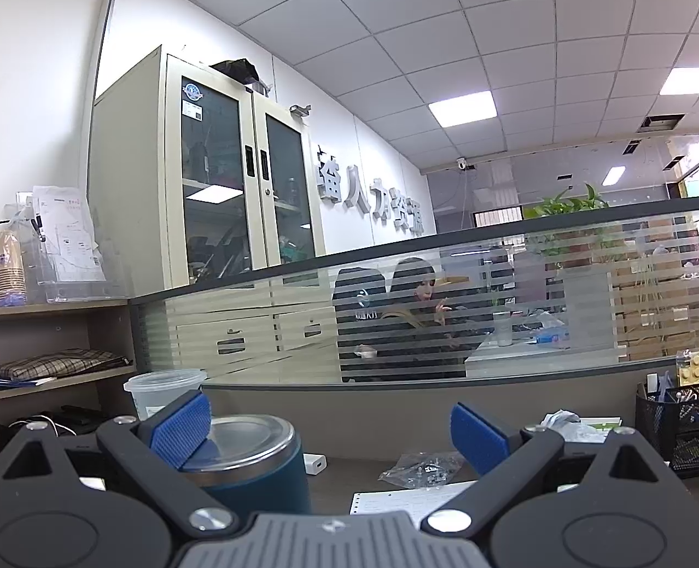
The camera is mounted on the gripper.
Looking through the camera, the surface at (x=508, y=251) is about 52.1 centimetres away.
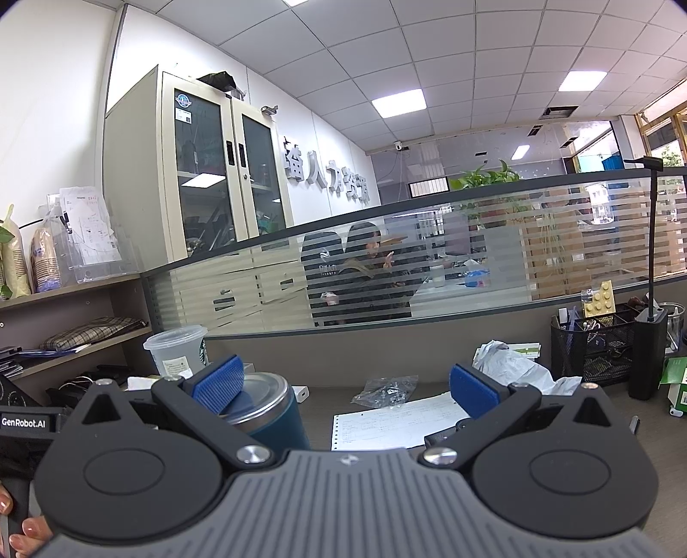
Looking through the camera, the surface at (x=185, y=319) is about 81.3 centimetres away.
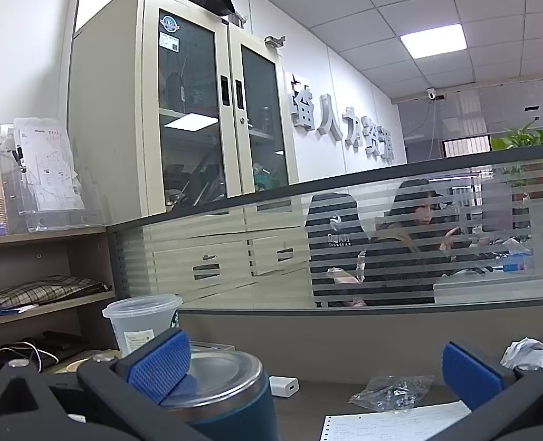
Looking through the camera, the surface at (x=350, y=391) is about 56.3 centimetres away.
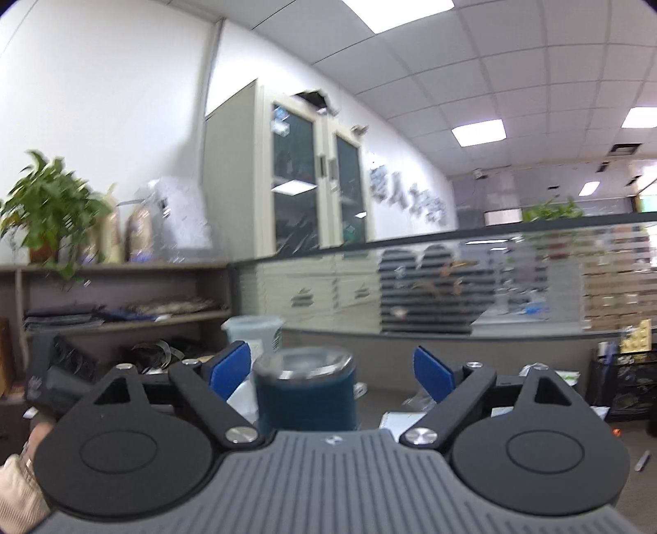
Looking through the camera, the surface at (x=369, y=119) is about 261.4 centimetres away.
